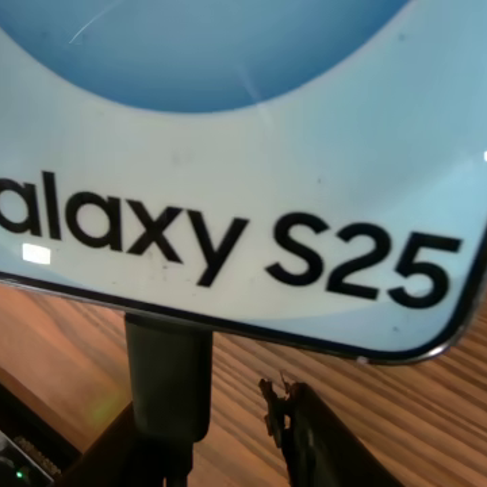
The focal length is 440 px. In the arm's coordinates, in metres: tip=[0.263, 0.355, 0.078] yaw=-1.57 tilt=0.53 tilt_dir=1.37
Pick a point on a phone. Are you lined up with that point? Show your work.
Phone: at (241, 167)
Going straight down, the gripper lands at: (347, 269)
Gap right in the picture ≈ 0.018 m (measured parallel to the ground, though from here the point appears left of the landing spot)
Gap up in the picture ≈ 0.057 m
Picture right, in the arm's axes = (cos(yaw), sin(yaw)) = (cos(-1.57), sin(-1.57)) = (0.001, -1.000)
Picture up, in the arm's axes = (-sin(yaw), cos(yaw)) = (1.000, 0.001)
Move = gap right · picture right + gap up · picture up = 0.018 · (0.001, -1.000) + 0.057 · (1.000, 0.001) = (0.057, -0.018) m
Goal = tip + move = (0.263, 0.355) + (0.057, -0.018) = (0.320, 0.337) m
Length of the move = √(0.057² + (-0.018)²) = 0.060 m
Lined up (within 0.02 m)? 0.060 ≥ 0.02, so no
